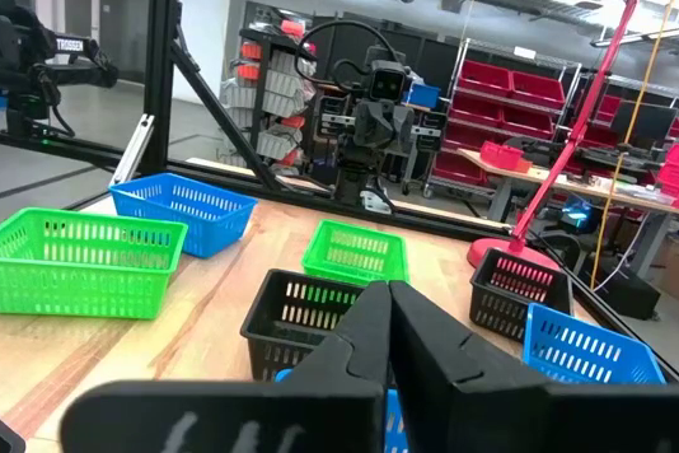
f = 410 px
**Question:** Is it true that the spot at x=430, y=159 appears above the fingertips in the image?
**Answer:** Yes.

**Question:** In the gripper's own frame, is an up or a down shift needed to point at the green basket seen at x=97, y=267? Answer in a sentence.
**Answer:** In the tool frame, the vertical direction toward the green basket seen at x=97, y=267 is down.

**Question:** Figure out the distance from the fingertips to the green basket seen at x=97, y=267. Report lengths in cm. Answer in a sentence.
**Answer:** From the end effector fingertips to the green basket seen at x=97, y=267 it is 29.7 cm.

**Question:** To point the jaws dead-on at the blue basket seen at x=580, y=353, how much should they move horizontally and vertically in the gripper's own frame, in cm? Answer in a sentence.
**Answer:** Lining up the fingers on the blue basket seen at x=580, y=353 means moving them 22.3 cm right and 20.8 cm down.

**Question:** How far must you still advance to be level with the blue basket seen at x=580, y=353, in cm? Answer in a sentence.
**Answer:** Ignoring sideways offset, the blue basket seen at x=580, y=353 is ahead of the fingertips along the tool axis by 24.4 cm.

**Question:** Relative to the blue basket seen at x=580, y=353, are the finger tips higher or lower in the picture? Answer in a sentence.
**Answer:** In the picture, the finger tips appear higher than the blue basket seen at x=580, y=353.

